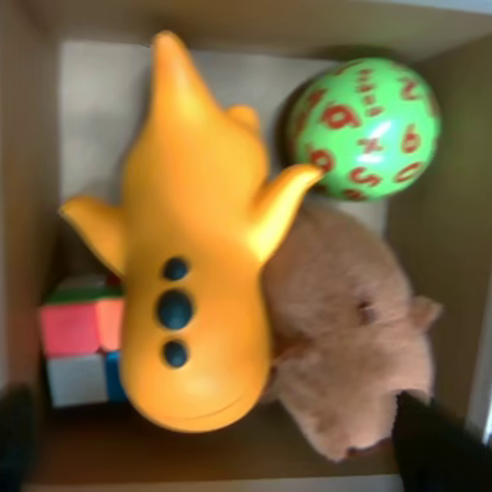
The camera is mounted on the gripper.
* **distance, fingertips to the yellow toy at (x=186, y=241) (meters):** 0.071
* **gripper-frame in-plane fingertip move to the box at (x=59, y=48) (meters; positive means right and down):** [-0.077, -0.065]
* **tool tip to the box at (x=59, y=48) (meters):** 0.194
